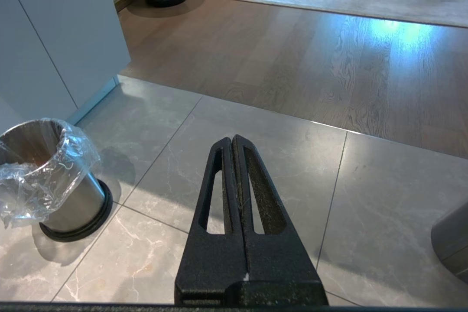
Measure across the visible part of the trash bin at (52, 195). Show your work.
Actual size ≈ 34.0 cm
Edge pixels: (27, 122), (68, 240)
Apparent size = sqrt((68 - 27)^2 + (240 - 122)^2) = 125 px
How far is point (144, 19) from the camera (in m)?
1.635
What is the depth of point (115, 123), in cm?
108.5
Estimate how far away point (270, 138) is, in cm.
99.2
